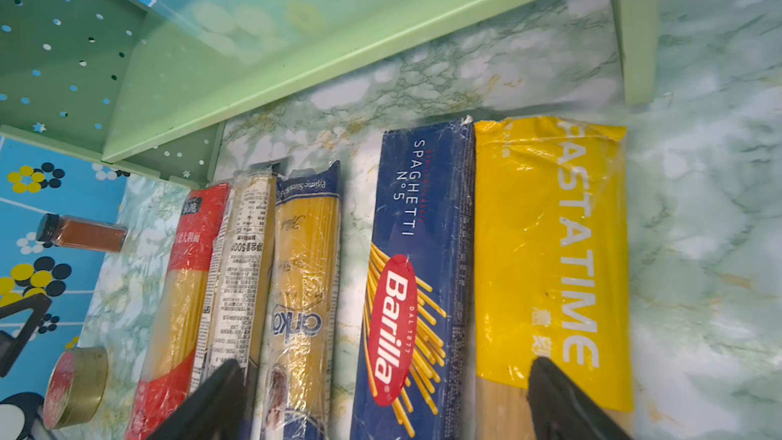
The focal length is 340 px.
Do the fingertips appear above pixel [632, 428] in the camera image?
Yes

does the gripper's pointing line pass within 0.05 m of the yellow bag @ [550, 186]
No

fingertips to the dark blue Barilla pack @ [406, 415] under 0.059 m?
No

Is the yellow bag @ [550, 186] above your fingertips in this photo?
Yes

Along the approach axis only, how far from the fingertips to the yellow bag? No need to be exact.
About 0.11 m

